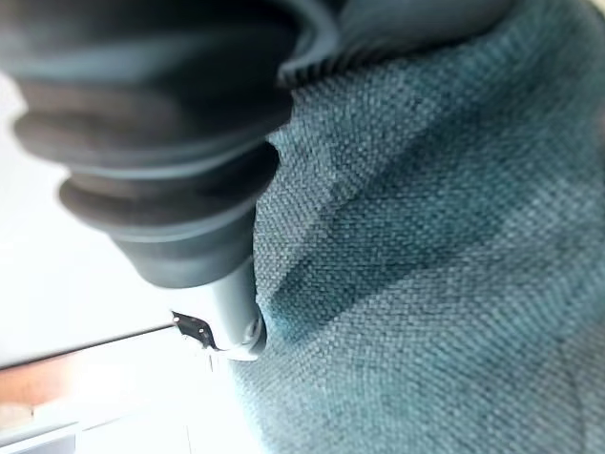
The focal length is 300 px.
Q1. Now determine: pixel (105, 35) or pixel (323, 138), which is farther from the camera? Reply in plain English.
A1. Pixel (323, 138), it's more distant.

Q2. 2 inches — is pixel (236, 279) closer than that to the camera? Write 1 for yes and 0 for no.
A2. 0

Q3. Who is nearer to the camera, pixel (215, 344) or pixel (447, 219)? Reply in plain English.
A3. Pixel (447, 219) sits closer.

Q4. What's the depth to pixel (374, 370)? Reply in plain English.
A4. It's about 4.6 inches away.

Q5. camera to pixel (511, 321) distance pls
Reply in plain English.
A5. That's 3.4 inches.

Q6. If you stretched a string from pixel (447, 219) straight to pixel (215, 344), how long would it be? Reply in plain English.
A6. It's about 3.2 inches.

